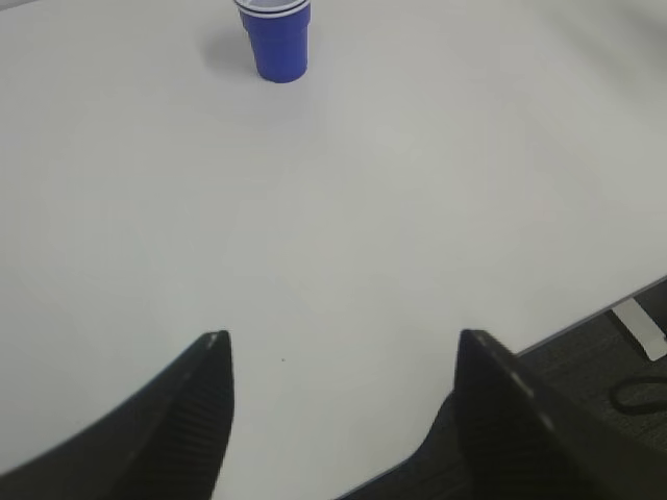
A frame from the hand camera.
Query: Say whether the arm needs to shift left or right to align with the blue paper cup.
Result: Pretty sure it's left.
Query: Am I supposed to move up or down in my camera frame to point at the blue paper cup?
Result: Move the hand up.
Query: distance from camera to the blue paper cup?
Result: It's about 295 millimeters away.
